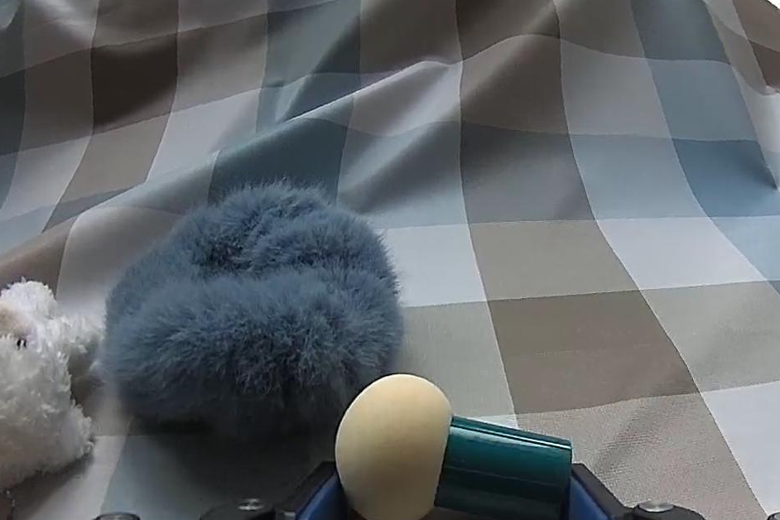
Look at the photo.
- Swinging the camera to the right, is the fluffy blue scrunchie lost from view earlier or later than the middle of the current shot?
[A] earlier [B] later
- [A]
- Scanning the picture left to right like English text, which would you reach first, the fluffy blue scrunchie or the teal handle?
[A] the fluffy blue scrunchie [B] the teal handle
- [A]
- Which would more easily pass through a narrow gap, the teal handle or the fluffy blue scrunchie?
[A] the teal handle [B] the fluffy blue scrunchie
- [A]
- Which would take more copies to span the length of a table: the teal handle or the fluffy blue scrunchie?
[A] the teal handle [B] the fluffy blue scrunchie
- [A]
